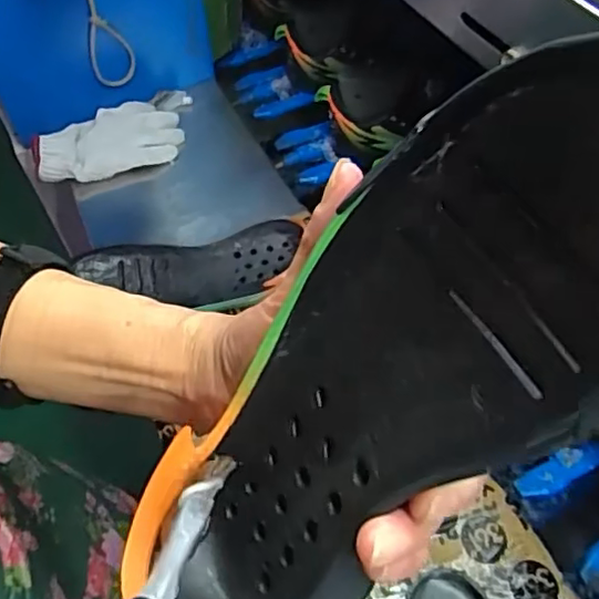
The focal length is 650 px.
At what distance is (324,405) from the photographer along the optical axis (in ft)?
0.775

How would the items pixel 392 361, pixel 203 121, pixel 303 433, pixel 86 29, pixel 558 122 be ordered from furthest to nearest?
pixel 203 121, pixel 86 29, pixel 303 433, pixel 392 361, pixel 558 122

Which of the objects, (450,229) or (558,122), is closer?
(558,122)

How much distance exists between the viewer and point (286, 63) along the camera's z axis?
0.929 metres

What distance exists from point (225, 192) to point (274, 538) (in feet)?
1.903

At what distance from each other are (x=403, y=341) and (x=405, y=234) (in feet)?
0.113

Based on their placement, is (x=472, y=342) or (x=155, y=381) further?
(x=155, y=381)

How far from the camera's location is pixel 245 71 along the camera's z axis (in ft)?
3.104

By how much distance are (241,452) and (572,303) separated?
5.50 inches

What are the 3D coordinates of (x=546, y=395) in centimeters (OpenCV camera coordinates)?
(6.3, 2.3, 17.8)

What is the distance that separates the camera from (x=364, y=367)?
0.747 feet

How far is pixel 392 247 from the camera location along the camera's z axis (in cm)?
21.9

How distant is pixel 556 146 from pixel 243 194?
0.633m

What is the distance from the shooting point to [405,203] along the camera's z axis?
0.211 metres

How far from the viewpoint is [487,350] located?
193 millimetres

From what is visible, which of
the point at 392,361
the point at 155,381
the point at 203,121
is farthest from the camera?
the point at 203,121

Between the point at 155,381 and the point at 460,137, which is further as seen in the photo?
the point at 155,381

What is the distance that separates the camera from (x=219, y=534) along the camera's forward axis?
0.270 meters

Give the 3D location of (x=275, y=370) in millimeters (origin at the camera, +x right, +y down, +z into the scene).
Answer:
(-10, 25, 252)

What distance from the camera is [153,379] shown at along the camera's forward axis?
0.960ft

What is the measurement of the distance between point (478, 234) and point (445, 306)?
0.97 inches

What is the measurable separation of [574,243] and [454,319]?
0.042 meters

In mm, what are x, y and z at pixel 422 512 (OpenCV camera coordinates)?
(35, 60, 204)
